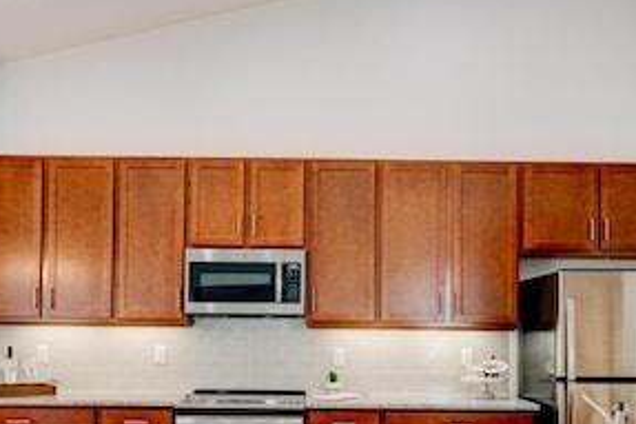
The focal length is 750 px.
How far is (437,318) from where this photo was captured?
449 centimetres

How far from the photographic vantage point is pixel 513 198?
460 cm

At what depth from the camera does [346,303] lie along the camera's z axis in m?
4.52

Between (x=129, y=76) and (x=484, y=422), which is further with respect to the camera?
(x=129, y=76)

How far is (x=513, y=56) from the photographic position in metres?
5.12

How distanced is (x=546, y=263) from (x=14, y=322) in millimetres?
3374

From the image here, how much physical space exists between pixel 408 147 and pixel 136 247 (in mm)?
1870

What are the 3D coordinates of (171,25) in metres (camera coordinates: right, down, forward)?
(-0.95, -1.19, 5.12)

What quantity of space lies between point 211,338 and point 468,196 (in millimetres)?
1856

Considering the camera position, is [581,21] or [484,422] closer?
[484,422]

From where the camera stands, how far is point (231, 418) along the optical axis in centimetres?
415

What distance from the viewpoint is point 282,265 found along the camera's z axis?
4499mm

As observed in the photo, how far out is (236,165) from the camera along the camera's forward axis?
4.63 meters

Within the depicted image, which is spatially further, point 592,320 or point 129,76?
point 129,76

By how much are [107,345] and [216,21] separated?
223 cm

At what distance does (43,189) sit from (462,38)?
112 inches

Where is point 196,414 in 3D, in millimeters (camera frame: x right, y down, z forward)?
(-694, 1152, 4187)

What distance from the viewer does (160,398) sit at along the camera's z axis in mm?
4336

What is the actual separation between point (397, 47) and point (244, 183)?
1416 mm

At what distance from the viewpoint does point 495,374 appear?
15.2ft

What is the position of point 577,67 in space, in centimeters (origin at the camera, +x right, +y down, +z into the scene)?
(170, -92, 509)
